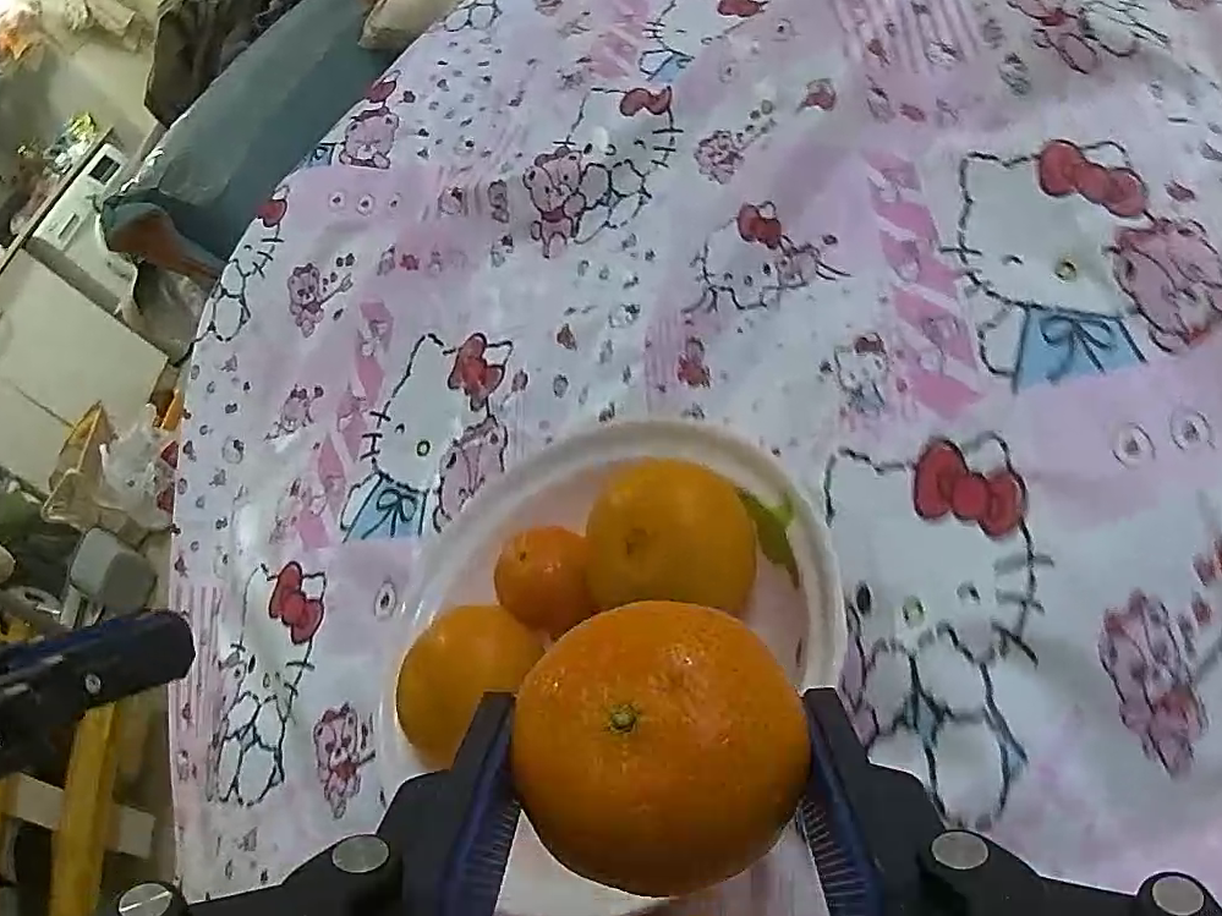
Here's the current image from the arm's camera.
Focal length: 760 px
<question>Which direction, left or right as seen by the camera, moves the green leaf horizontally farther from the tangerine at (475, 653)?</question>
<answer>right</answer>
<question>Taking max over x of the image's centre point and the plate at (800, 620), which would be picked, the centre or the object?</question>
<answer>the object</answer>
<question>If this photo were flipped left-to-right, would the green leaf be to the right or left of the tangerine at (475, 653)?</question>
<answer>left</answer>
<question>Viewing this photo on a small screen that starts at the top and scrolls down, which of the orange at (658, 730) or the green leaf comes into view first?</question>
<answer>the green leaf</answer>
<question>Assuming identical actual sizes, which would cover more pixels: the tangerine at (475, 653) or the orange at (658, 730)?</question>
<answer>the orange</answer>
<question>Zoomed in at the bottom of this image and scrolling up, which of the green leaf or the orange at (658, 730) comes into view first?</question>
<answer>the orange</answer>
